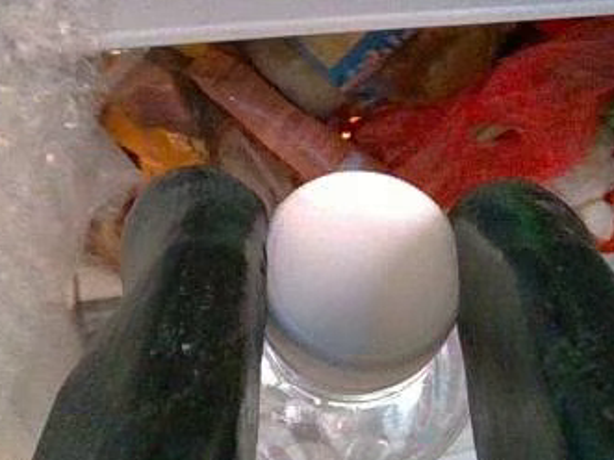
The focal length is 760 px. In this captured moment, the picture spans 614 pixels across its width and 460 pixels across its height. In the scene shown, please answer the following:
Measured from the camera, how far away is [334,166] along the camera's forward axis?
0.49 meters

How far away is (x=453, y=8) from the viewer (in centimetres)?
33.4

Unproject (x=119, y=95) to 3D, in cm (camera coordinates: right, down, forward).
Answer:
(-10.6, -7.6, 42.4)

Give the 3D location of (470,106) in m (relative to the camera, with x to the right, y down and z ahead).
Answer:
(0.106, -0.081, 0.488)

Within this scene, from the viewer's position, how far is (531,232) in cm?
8.3

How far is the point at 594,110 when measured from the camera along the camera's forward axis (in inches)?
18.81

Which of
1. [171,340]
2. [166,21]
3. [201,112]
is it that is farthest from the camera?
[201,112]

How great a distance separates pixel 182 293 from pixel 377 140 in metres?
0.46

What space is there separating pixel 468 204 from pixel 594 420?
40 millimetres

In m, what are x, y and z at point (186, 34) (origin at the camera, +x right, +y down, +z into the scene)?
(-0.047, -0.077, 0.291)

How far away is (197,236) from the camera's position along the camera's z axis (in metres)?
0.08

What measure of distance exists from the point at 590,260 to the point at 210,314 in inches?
1.54

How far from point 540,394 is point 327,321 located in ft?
0.10

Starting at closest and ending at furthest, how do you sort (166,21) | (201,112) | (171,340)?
(171,340) → (166,21) → (201,112)

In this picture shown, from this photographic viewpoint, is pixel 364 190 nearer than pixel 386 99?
Yes

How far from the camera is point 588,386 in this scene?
0.06m

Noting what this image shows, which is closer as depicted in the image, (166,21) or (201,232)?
(201,232)

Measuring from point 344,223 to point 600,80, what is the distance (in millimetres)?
431

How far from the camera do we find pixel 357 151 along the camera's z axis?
49.9 centimetres

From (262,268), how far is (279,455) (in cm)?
4.9

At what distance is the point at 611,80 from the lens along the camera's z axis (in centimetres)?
47.5

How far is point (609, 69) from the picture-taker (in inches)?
18.67

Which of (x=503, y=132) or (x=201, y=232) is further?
(x=503, y=132)
